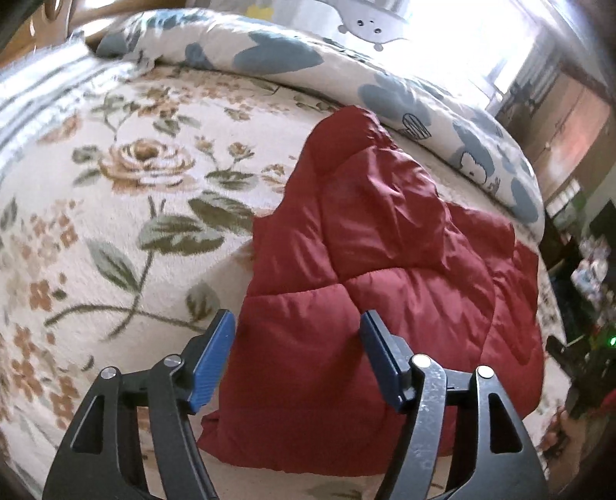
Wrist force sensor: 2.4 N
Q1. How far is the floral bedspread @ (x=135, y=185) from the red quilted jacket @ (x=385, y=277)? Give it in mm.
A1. 274 millimeters

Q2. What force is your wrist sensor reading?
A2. The wrist force sensor reads 2.4 N.

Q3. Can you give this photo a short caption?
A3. Gripper above a puffy garment on a bed

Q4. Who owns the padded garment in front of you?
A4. Can't tell from the photo

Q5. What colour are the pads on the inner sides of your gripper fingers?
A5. The pads on your gripper fingers are blue.

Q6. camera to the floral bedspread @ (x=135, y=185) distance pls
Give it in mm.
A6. 224 millimeters

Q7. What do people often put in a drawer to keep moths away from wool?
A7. Cedar blocks or lavender sachets

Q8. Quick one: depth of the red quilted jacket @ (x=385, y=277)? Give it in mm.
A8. 136 millimeters

